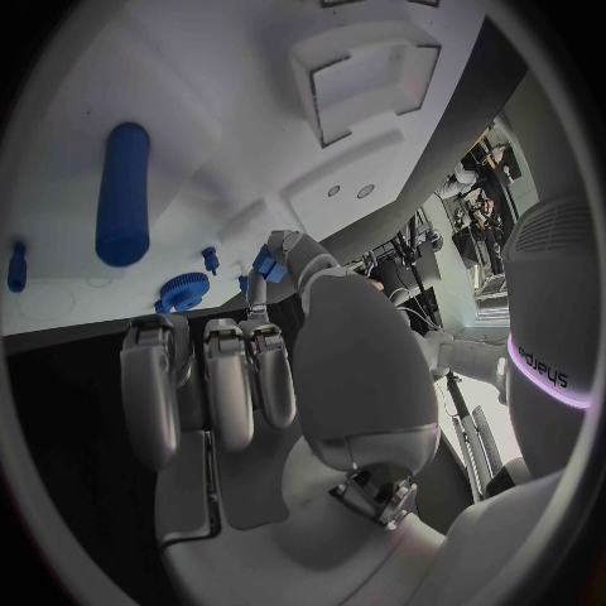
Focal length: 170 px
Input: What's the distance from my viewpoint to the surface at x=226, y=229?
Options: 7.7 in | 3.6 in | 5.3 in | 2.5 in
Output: 5.3 in
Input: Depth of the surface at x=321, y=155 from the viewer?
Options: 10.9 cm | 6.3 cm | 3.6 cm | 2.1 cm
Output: 10.9 cm
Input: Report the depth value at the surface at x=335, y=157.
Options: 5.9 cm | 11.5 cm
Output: 11.5 cm
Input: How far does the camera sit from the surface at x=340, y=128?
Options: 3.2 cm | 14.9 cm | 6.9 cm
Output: 6.9 cm
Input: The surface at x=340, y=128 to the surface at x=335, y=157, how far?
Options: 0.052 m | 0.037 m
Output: 0.052 m
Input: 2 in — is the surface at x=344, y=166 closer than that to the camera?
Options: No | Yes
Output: No
